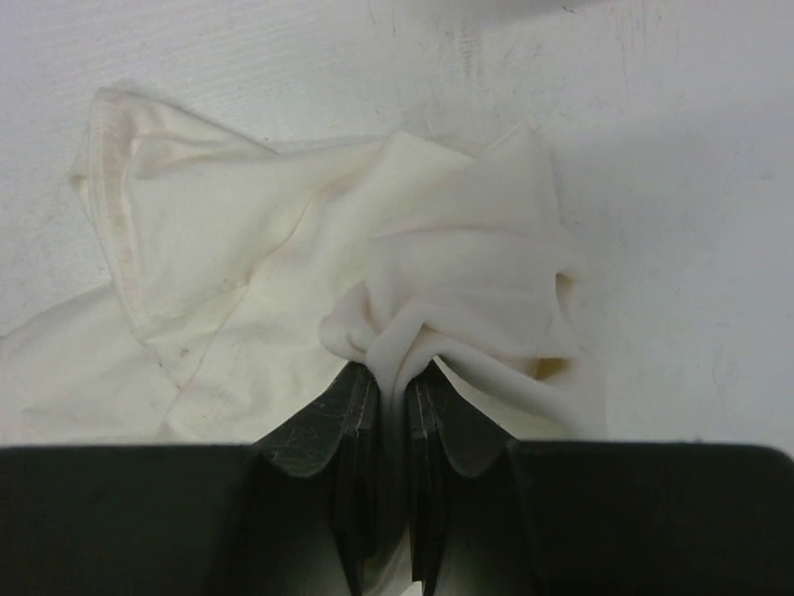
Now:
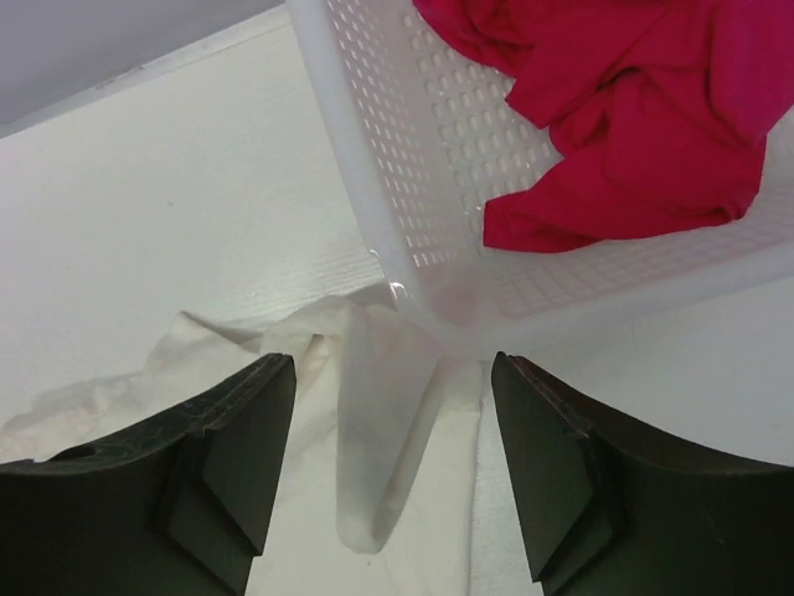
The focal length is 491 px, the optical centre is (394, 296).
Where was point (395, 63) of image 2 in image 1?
out of view
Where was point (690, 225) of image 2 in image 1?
out of view
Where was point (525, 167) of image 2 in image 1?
out of view
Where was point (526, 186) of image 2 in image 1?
out of view
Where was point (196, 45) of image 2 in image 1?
out of view
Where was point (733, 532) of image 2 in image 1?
on the gripper
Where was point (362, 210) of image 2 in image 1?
out of view
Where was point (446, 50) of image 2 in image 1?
out of view
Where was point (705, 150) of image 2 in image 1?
out of view
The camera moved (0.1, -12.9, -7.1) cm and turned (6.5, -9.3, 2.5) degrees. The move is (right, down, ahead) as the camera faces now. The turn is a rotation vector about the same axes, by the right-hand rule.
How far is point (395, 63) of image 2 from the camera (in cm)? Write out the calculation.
In image 1: out of view, so can't triangulate
Estimated depth ≈ 28.8 cm
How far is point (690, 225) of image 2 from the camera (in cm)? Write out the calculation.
In image 1: out of view, so can't triangulate
Estimated depth ≈ 27.2 cm
